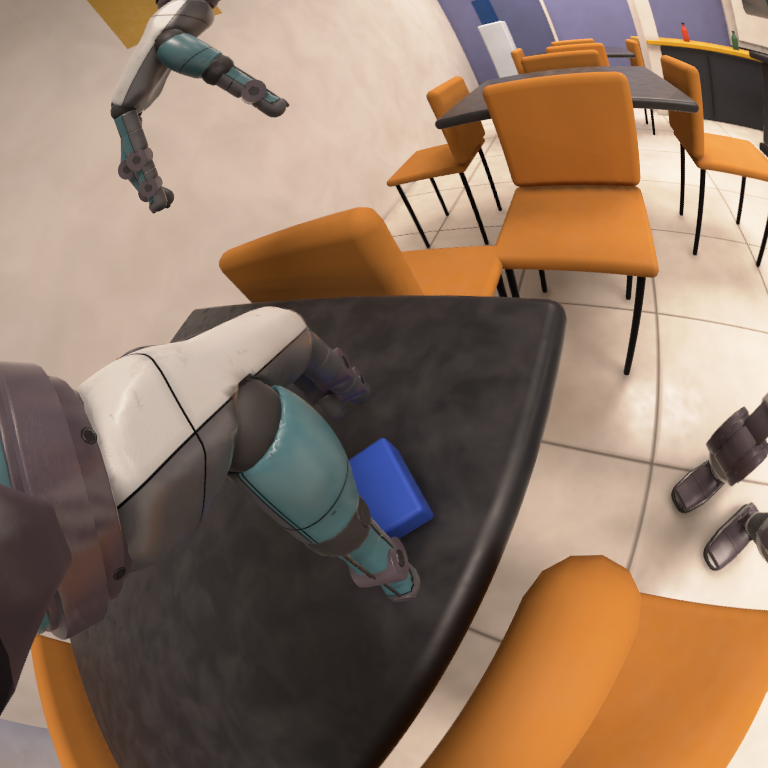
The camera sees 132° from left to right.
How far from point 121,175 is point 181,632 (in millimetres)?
491

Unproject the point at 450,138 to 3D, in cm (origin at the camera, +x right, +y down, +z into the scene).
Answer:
(28.0, -103.3, 111.8)

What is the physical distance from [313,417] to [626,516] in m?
0.975

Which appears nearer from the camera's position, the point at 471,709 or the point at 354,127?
the point at 471,709

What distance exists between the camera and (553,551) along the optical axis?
29.57 inches

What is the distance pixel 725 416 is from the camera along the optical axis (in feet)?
2.117

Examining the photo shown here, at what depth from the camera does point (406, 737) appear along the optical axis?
572 mm

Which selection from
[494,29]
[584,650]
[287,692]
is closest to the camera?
[584,650]

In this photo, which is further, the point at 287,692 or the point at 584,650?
the point at 287,692

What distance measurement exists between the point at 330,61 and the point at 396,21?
145.8cm

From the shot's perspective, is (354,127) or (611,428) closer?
(611,428)

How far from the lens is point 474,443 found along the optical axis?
9.65 inches

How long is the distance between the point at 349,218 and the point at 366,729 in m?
0.517

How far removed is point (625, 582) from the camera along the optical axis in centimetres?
9.2

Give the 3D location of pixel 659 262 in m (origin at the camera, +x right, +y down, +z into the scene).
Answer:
(1.203, -0.531, 1.036)

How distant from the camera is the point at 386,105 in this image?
2068mm

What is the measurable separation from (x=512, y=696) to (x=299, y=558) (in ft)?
0.703

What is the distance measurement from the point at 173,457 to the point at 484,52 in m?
5.619

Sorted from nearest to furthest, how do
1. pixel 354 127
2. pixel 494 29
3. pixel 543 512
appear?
pixel 543 512
pixel 354 127
pixel 494 29

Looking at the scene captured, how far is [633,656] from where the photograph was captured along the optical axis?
24.2 centimetres

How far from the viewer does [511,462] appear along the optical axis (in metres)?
0.224

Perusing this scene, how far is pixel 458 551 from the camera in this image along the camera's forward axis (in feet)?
0.671

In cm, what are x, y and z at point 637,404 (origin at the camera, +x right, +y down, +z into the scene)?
(80.0, 6.5, 83.9)
